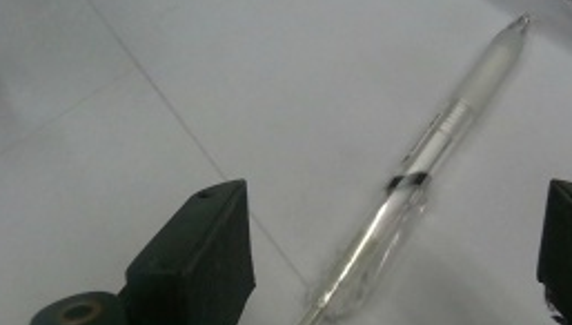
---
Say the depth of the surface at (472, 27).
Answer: Around 18.9 cm.
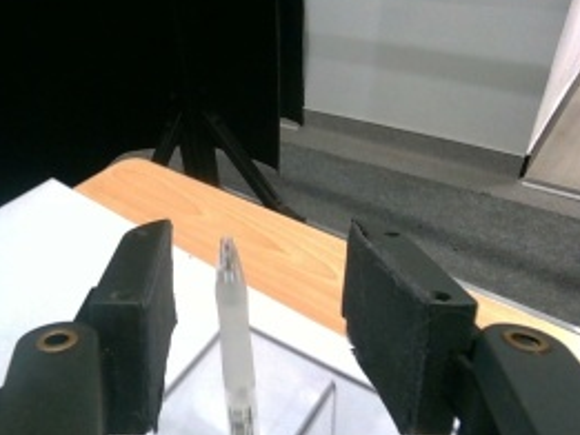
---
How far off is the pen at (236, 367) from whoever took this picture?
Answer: Around 16.8 cm.
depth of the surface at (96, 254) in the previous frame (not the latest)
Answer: Around 17.9 cm.
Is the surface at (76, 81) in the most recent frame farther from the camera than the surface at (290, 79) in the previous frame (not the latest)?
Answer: Yep.
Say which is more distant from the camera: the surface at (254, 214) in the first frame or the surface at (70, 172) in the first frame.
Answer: The surface at (70, 172) in the first frame.
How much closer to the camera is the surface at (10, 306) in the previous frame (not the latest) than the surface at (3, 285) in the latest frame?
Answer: 15.8 cm.
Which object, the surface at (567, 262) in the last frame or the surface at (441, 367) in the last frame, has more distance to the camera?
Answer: The surface at (567, 262) in the last frame.
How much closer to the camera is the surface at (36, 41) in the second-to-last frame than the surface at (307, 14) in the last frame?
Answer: 138.5 cm.
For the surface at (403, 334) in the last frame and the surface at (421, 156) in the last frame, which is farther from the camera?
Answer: The surface at (421, 156) in the last frame.
